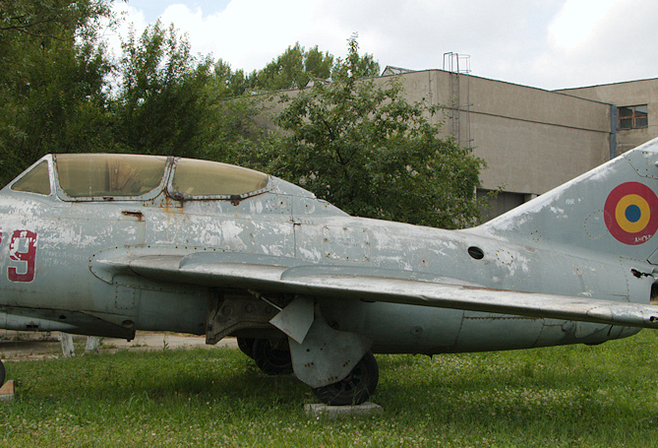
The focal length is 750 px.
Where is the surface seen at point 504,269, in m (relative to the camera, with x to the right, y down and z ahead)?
(2.17, 0.56, 9.17)

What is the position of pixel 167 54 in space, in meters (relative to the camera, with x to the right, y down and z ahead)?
(-3.85, -4.06, 18.30)

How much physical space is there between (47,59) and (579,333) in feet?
45.0

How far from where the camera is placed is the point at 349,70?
19421mm

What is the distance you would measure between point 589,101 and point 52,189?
4060 centimetres

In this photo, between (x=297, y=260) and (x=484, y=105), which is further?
(x=484, y=105)

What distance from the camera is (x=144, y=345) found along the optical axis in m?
16.1

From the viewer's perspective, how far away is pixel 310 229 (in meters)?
8.85

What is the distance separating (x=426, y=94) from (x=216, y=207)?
27.2 m

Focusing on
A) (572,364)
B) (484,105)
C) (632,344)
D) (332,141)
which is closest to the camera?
(572,364)

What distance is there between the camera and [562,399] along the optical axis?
8.69 metres

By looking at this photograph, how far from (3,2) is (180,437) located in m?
9.94

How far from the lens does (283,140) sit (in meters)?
18.5

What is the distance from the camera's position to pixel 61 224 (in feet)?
27.5

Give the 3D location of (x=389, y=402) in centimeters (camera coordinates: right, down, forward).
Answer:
(73, 211, 880)

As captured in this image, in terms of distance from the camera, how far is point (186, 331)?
867cm

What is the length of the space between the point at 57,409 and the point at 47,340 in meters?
11.5

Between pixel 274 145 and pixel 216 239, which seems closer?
pixel 216 239

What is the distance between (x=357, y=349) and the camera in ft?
27.1

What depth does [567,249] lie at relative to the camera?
9.73 m

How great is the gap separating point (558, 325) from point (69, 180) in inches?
238

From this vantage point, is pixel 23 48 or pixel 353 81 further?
pixel 353 81

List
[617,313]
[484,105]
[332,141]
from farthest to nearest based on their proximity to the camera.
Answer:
[484,105]
[332,141]
[617,313]
